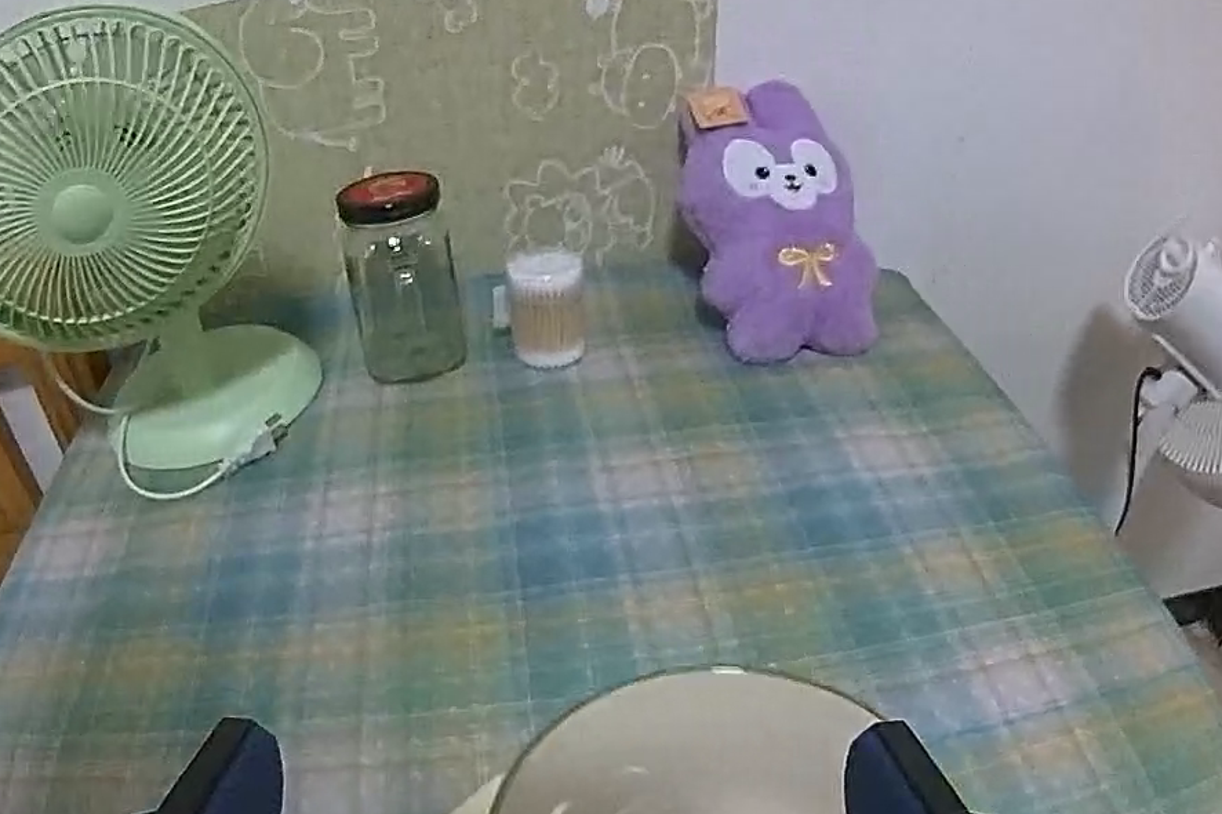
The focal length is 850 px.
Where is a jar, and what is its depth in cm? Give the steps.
Location: (407, 278)
Edge pixels: (349, 286), (455, 265)
Span in pixels = √((455 - 349)² + (286 - 265)²) = 108 px
Actual span ≈ 7.3 cm
Distance from the camera = focal length × actual span / span in pixels = 850 × 7.3 / 108 = 57.5 cm
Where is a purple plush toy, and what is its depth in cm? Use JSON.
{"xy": [784, 243], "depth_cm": 56.8}
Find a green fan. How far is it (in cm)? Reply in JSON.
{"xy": [93, 214], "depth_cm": 38.2}
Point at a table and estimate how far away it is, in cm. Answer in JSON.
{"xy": [567, 529], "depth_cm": 48.1}
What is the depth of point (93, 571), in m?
0.473
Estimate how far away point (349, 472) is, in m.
0.533
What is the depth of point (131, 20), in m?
0.345
